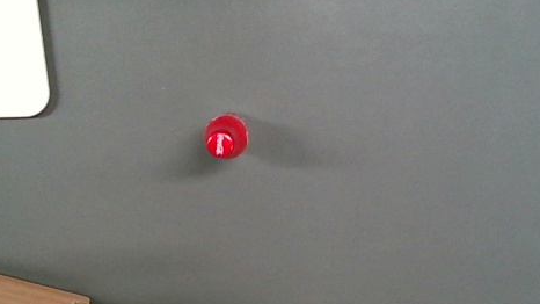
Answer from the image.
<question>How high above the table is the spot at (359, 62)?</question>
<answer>0.0 inches</answer>
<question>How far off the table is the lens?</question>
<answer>25.0 inches</answer>
